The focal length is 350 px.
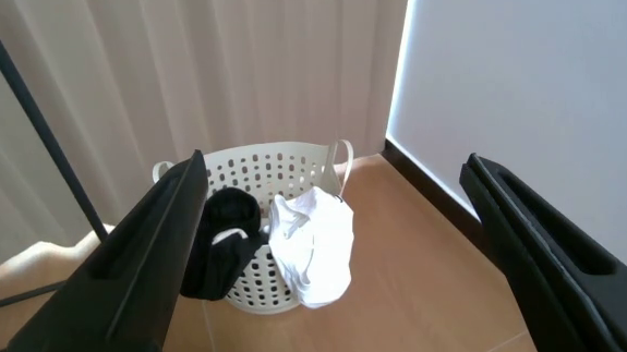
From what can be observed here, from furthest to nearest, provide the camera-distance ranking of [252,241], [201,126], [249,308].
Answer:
[201,126] → [249,308] → [252,241]

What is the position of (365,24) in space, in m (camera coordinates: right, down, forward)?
(0.161, -0.472, 1.115)

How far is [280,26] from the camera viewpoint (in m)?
1.000

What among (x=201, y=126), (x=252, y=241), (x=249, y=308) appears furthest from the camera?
(x=201, y=126)

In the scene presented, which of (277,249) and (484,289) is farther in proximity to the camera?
(484,289)

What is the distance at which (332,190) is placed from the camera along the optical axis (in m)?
0.924

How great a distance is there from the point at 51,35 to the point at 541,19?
1.082 meters

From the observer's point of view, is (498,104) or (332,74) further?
(332,74)

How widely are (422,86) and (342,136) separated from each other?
0.334 meters

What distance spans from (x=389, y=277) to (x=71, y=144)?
3.156 ft

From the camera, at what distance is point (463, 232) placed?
45.70 inches

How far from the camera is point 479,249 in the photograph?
1.112m

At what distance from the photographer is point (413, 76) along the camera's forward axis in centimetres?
122.4

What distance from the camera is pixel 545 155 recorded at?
0.849 m

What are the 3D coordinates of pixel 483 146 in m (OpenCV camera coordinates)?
(0.482, -0.084, 1.017)

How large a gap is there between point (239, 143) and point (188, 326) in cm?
56.5

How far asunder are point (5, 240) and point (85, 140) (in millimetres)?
425

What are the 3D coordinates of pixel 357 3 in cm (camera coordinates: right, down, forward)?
(12.8, -51.1, 106.2)

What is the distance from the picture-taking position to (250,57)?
3.322ft

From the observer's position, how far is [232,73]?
1014 mm

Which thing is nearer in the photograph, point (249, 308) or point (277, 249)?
point (277, 249)

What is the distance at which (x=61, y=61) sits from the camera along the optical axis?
82.0 cm

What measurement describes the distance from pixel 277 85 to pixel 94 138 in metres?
0.536
